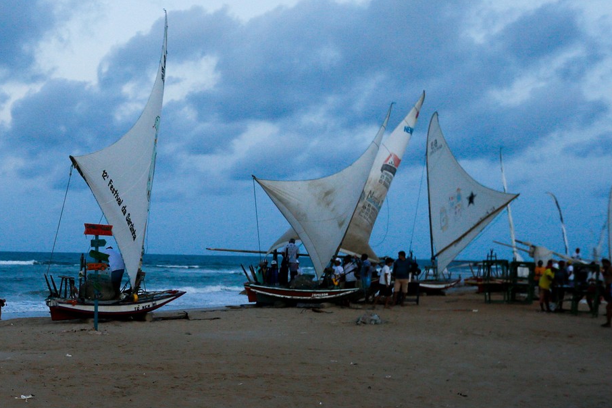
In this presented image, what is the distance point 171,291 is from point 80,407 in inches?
404

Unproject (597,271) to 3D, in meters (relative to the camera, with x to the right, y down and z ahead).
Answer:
(6.76, 1.58, 14.47)

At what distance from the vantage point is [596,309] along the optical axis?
49.7ft

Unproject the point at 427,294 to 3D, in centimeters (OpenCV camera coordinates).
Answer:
(497, 370, 2542)

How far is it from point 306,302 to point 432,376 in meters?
10.4

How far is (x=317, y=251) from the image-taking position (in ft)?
61.6

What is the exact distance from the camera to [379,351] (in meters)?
9.77

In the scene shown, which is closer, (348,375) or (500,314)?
(348,375)

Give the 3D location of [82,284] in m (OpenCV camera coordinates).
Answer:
(-5.04, 1.83, 14.11)

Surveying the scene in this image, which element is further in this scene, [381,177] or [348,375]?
[381,177]

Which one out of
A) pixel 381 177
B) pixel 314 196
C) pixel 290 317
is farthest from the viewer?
pixel 381 177

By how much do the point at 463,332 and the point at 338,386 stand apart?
5.61 m

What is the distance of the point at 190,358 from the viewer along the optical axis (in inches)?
348

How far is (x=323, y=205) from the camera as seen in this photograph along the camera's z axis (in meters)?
19.3

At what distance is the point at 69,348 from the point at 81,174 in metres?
4.07

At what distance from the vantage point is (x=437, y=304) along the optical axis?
19778mm

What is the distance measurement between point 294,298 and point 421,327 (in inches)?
231

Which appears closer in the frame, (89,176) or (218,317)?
(89,176)

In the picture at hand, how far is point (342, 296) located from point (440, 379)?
394 inches

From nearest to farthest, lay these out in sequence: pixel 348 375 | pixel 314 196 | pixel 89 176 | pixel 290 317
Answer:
pixel 348 375
pixel 89 176
pixel 290 317
pixel 314 196

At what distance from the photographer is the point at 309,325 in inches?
527

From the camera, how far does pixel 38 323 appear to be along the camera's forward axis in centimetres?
1473

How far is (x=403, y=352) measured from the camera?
9738 millimetres
